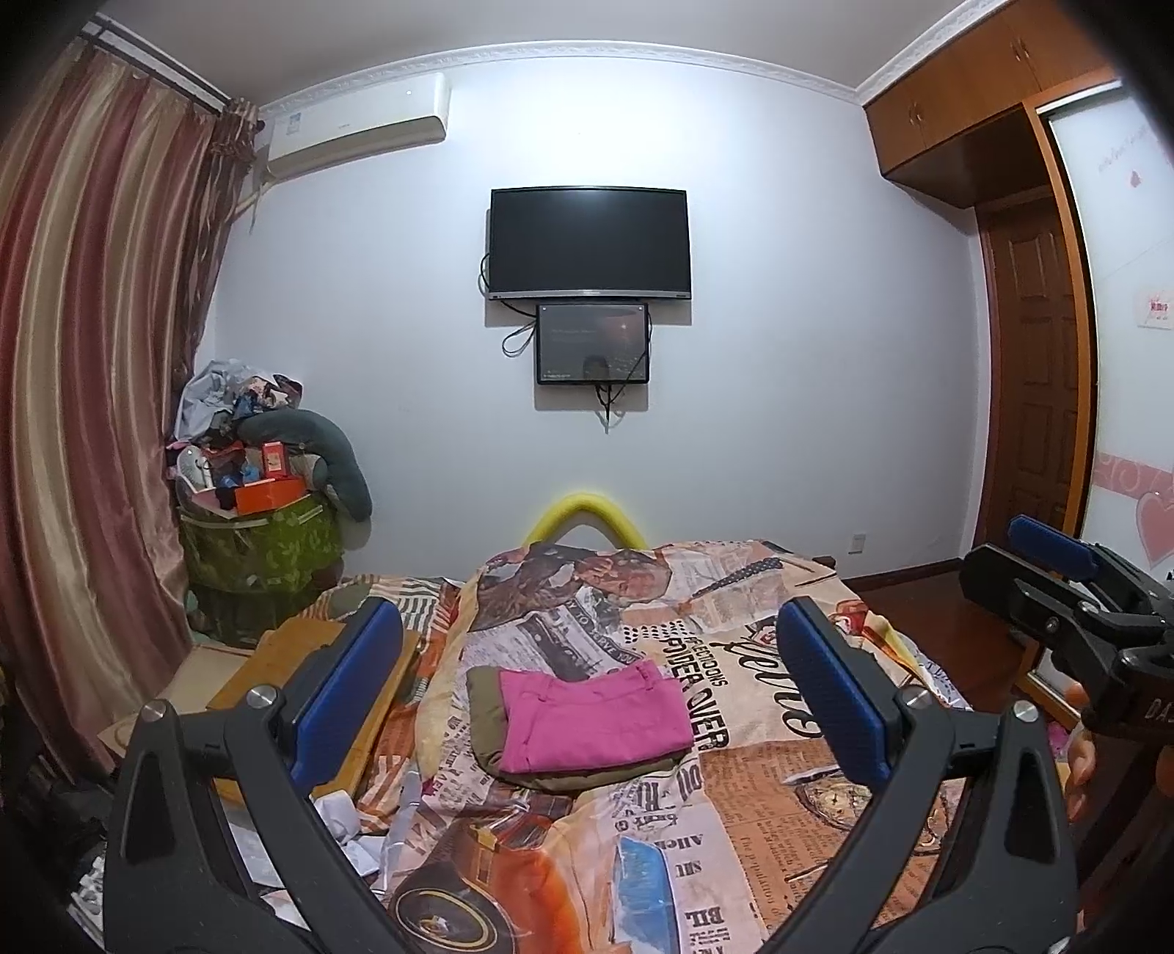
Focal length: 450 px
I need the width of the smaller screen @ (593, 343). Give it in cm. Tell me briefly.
The smaller screen @ (593, 343) is roughly 40.4 cm across.
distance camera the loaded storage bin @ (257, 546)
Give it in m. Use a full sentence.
The loaded storage bin @ (257, 546) appears at a camera distance of 1.196 m.
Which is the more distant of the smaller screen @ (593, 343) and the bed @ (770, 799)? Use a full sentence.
Comparing the bed @ (770, 799) and the smaller screen @ (593, 343), the more distant object is the smaller screen.
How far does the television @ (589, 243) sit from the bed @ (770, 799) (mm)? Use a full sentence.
The 3D distance between the bed @ (770, 799) and the television @ (589, 243) comes to 1622 mm.
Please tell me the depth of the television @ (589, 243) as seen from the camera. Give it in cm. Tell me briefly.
The television @ (589, 243) appears at a camera distance of 146.9 cm.
